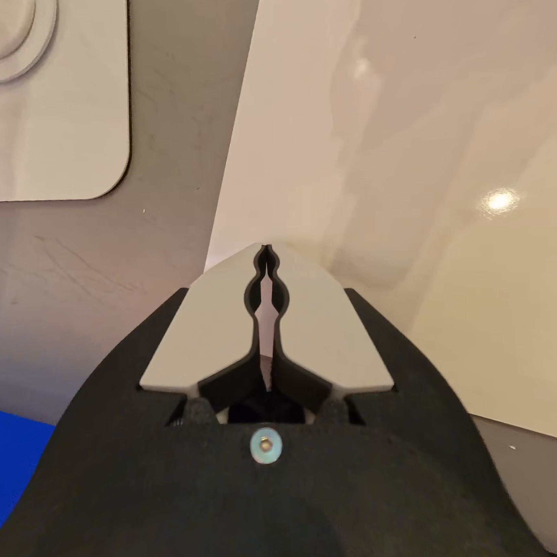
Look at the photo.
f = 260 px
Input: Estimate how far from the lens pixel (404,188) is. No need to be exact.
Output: roughly 14 centimetres
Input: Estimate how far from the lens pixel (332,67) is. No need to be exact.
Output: roughly 14 centimetres
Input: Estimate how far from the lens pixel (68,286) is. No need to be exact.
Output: roughly 16 centimetres
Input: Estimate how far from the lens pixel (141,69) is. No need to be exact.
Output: roughly 15 centimetres
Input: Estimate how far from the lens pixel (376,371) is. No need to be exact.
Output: roughly 7 centimetres
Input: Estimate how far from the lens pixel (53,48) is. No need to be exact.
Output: roughly 15 centimetres
